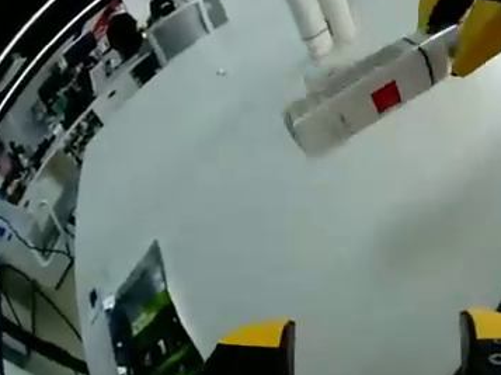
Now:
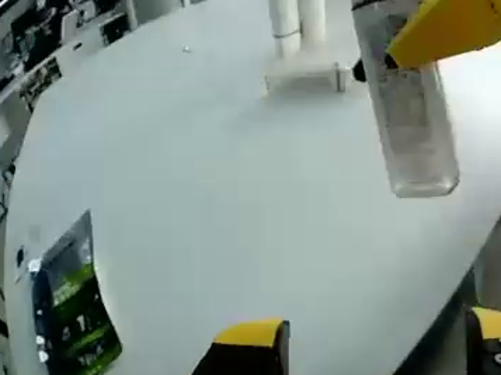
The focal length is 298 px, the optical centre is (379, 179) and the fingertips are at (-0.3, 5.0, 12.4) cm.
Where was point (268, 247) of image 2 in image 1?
[336, 246]
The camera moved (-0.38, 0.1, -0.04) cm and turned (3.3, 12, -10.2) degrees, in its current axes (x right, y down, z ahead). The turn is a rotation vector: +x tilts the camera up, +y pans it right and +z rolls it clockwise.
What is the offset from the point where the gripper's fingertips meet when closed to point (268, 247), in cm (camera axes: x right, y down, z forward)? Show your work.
Match in image 1: (336, 246)
Lens distortion: too large to triangulate
Depth by eye ~ 18.6 cm
Right of the camera ~ -7.4 cm
Down from the camera ~ 4.5 cm
Offset = (right, down, depth) - fingertips = (-7.4, 4.5, 18.6) - (-0.3, 5.0, 12.4) = (-7.1, -0.5, 6.2) cm
Between the fingers? no
